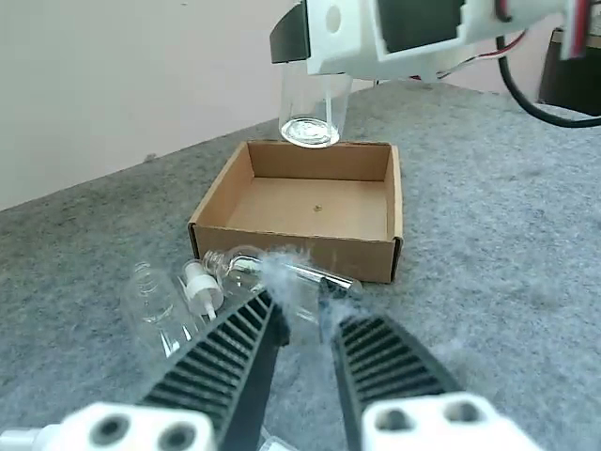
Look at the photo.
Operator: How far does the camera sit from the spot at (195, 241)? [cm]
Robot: About 32 cm
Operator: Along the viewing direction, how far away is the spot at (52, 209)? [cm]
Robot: About 41 cm
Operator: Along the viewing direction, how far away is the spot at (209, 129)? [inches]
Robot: About 21 in
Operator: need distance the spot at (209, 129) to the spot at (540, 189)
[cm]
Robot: About 37 cm
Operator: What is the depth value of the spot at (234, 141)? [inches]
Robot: About 21 in
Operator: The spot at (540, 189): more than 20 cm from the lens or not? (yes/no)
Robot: Yes
